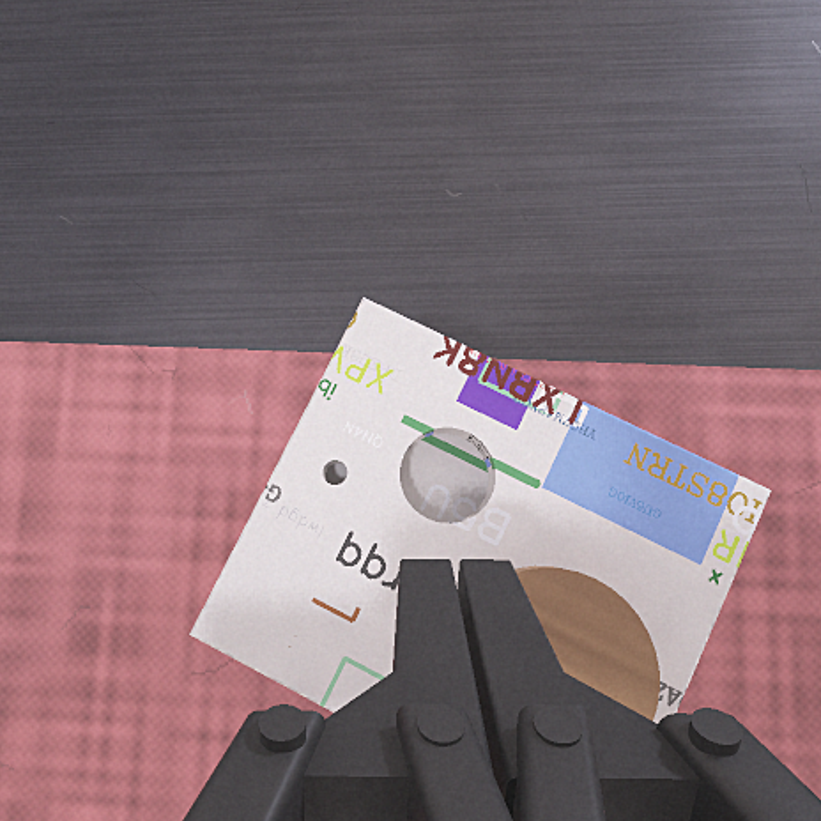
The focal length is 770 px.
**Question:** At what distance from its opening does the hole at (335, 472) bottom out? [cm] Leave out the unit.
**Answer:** 0.7

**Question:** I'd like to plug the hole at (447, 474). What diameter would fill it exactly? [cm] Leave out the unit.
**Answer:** 1.8

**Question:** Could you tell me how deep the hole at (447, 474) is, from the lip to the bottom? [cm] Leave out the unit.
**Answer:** 1.0

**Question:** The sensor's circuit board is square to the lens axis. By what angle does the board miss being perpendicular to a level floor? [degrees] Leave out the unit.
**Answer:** 81

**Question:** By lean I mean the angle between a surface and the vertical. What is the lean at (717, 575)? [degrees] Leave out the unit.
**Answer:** 90

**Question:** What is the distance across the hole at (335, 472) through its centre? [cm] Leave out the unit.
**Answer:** 0.5

